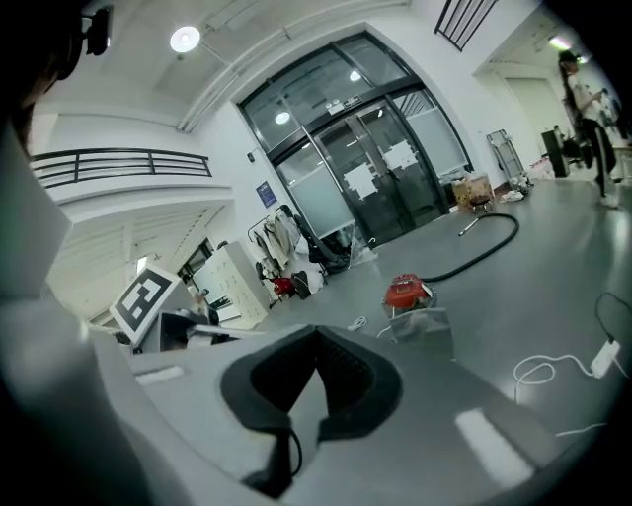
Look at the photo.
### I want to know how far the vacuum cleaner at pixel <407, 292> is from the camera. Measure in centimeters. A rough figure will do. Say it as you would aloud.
Seventy centimetres.

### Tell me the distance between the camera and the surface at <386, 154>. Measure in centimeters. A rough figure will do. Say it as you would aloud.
Two hundred thirty-one centimetres.

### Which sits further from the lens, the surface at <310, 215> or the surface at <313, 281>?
The surface at <310, 215>.

